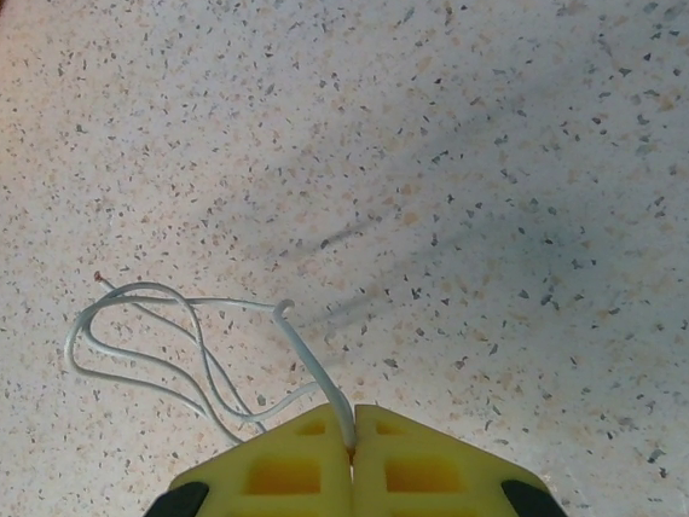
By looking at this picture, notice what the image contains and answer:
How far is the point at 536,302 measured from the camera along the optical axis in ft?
0.42

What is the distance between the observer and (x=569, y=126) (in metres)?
0.13

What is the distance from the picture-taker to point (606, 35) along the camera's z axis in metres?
0.12

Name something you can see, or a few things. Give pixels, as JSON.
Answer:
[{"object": "thin whitish cable", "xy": [137, 355]}]

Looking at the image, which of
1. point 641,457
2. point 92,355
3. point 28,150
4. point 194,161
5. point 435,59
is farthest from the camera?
point 28,150

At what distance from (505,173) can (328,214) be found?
57 mm

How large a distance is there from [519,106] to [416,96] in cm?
3.1

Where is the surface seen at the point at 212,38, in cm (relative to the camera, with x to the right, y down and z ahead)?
(-5.0, -8.3, 17.8)

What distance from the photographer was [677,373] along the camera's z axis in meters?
0.12

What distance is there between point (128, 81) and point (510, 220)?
16.3cm

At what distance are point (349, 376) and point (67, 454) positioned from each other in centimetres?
14.2

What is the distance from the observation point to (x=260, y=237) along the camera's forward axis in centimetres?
16.7

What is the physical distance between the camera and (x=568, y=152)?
127mm

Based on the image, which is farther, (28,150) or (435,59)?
(28,150)

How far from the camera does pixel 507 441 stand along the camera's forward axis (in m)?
0.13

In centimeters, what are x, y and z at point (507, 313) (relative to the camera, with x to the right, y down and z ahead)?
(4.6, 1.5, 13.2)

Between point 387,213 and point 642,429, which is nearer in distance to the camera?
point 642,429

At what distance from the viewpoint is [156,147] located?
18.7 centimetres
